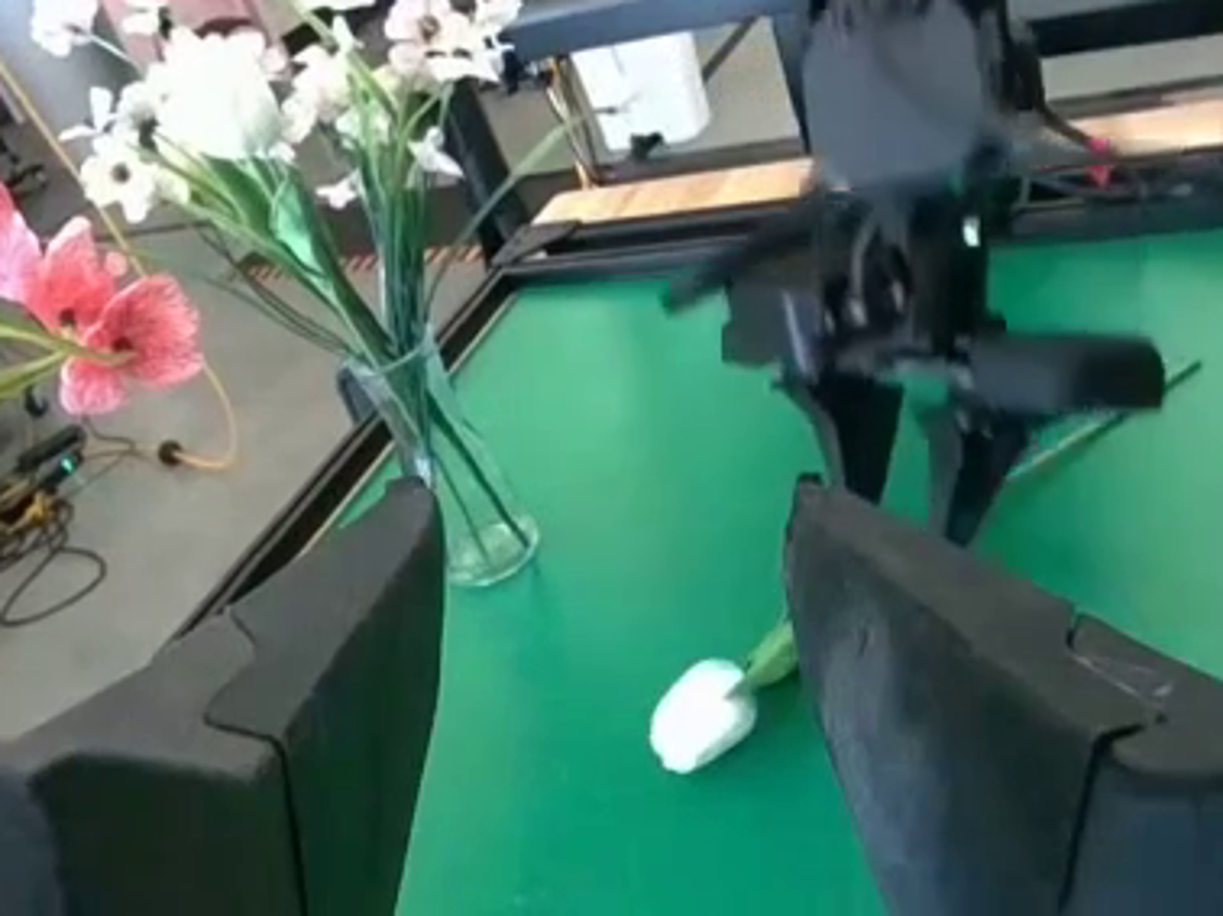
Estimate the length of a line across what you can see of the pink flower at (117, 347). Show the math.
Actual size ≈ 3.0 cm
Endpoints: (63, 369), (195, 316)
Size in pixels = √((195 - 63)² + (369 - 316)²) = 142 px
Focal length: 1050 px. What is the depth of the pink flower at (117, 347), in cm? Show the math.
Depth = focal length · actual size / size in pixels = 1050 · 3.0 / 142 = 22.2 cm
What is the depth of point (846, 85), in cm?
35.6
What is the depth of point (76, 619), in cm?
226.4
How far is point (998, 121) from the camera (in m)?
0.335
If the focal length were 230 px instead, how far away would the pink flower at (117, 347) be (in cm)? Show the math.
Depth = focal length · actual size / size in pixels = 230 · 3.0 / 142 = 4.9 cm
